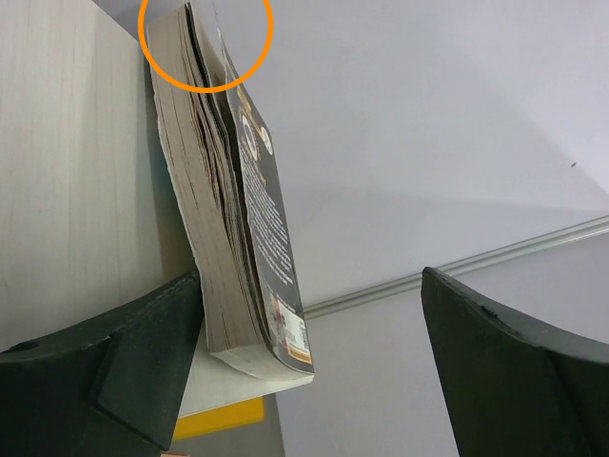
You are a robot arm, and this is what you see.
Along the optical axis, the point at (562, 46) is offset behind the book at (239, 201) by 6.9 inches.
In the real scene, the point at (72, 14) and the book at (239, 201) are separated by 4.6 inches, point to point.
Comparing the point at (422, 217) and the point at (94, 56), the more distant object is the point at (422, 217).
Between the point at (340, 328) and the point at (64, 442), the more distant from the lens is the point at (340, 328).
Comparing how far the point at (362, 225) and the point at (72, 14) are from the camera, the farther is the point at (362, 225).
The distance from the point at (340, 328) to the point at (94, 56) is 35.8 inches.
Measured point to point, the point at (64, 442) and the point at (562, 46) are 17.3 inches apart.
